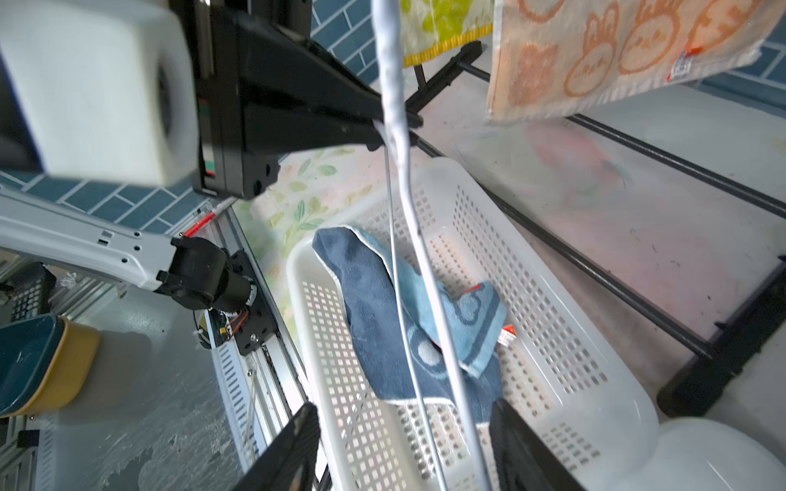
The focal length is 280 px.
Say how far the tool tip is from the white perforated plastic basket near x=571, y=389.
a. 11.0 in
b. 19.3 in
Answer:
a
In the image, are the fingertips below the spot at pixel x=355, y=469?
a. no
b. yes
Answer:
a
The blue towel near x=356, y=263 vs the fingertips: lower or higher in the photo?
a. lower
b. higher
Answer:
b
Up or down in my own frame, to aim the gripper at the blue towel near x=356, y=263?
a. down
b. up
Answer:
a
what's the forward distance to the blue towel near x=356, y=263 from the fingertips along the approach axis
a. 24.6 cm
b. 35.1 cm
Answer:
a
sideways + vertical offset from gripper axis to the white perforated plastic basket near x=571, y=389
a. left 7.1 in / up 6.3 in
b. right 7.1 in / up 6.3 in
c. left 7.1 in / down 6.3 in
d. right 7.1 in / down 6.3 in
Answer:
d
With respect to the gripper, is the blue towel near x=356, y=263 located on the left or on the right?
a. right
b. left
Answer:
b
